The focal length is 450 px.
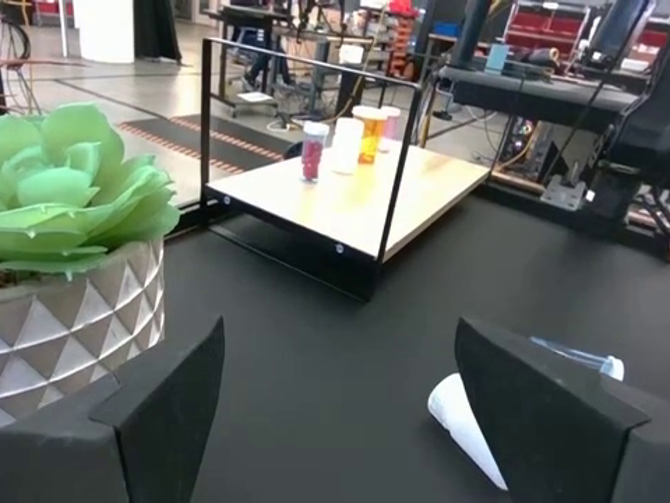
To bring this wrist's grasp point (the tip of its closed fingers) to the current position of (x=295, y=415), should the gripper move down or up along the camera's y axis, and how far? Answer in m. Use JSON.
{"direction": "down", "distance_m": 0.075}

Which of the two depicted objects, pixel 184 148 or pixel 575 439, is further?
pixel 184 148

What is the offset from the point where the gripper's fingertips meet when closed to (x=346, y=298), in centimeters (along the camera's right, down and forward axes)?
(0.7, 1.8, 25.9)

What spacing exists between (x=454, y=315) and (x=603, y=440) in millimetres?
330

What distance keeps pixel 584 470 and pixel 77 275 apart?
131mm

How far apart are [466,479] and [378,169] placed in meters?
0.360

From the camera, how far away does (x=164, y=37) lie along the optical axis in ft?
13.868

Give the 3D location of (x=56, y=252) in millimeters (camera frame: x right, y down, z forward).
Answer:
(-76, 0, 117)

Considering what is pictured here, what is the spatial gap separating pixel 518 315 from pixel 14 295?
386 millimetres

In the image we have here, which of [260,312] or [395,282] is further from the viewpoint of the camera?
[395,282]

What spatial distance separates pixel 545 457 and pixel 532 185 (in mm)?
682

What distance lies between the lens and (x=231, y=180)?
0.447 meters

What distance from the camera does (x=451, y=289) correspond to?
41.6cm

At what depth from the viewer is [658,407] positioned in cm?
6.7

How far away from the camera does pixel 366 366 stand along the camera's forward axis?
308 mm

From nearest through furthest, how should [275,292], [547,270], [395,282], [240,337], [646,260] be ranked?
[240,337] < [275,292] < [395,282] < [547,270] < [646,260]

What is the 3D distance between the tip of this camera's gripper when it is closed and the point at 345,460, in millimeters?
157

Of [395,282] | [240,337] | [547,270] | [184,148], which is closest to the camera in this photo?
[240,337]

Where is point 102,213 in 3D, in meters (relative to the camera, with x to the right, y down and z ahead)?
(-0.068, -0.011, 0.128)

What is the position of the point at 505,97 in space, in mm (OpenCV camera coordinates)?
(326, -296, 894)

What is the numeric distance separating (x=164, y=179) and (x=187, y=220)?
30.1cm

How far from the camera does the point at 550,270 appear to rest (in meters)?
0.491

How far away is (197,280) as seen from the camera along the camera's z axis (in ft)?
1.193

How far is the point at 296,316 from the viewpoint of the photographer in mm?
342

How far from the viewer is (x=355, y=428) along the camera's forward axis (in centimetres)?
25.9

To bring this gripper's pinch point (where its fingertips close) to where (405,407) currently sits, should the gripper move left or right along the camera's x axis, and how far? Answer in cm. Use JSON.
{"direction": "right", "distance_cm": 4.1}

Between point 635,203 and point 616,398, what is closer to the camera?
point 616,398
